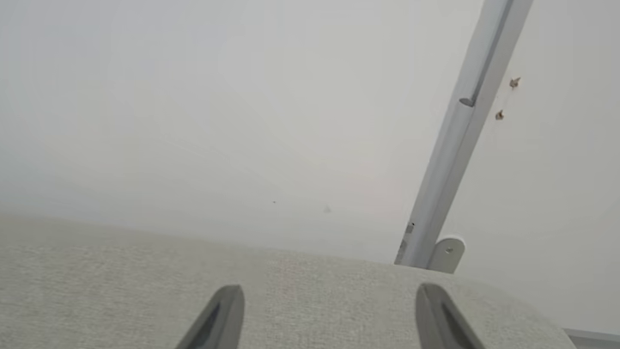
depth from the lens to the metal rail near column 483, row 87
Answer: 47.3 centimeters
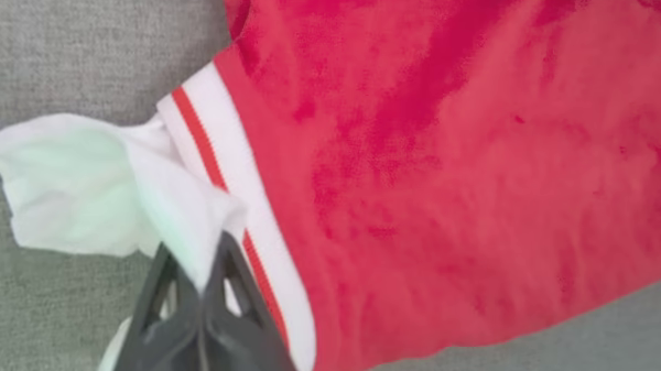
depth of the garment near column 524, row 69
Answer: 19.5 centimeters
